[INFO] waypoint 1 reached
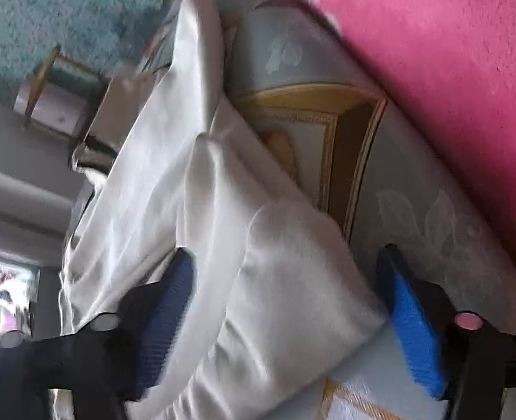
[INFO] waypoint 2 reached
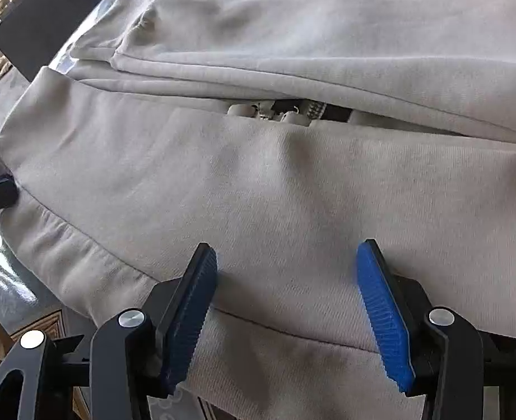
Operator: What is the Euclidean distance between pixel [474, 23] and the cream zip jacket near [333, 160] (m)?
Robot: 0.120 meters.
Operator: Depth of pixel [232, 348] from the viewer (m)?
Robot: 0.114 meters.
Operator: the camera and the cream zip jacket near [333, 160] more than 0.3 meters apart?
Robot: No.
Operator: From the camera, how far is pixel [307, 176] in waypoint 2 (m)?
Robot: 0.136 meters.
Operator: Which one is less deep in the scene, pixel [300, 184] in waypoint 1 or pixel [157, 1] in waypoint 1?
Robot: Pixel [300, 184] in waypoint 1.
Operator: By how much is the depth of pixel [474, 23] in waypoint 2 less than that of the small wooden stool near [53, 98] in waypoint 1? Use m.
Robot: 1.445 meters.
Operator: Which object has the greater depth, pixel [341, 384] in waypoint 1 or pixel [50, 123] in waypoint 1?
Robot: Pixel [50, 123] in waypoint 1.
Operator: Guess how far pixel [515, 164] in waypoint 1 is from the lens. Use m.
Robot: 0.091 meters.
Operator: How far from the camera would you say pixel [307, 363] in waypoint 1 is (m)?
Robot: 0.115 meters.
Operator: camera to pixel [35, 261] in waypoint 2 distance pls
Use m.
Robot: 0.163 meters.
